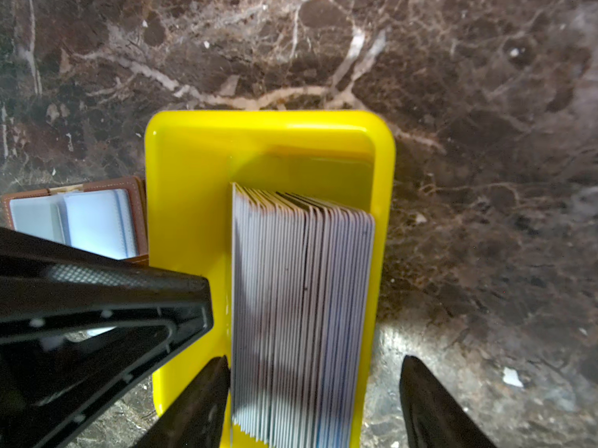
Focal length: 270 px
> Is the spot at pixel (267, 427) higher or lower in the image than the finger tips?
lower
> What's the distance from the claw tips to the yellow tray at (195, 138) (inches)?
about 3.8 inches
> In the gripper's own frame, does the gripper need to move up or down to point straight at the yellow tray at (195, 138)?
up
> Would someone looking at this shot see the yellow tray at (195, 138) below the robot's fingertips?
no
